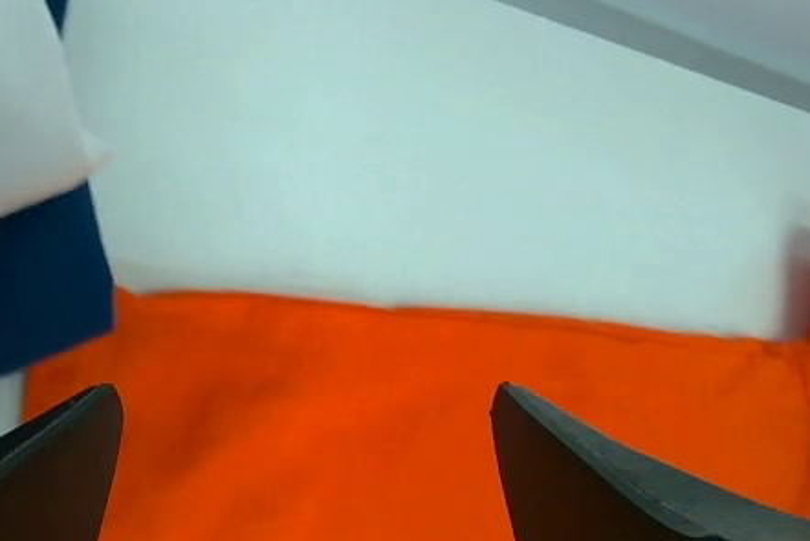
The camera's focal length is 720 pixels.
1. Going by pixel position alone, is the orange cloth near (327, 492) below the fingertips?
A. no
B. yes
B
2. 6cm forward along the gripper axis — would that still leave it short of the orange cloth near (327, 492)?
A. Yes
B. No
B
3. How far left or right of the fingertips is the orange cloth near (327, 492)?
0.7cm to the right
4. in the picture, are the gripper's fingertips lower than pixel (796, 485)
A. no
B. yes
A
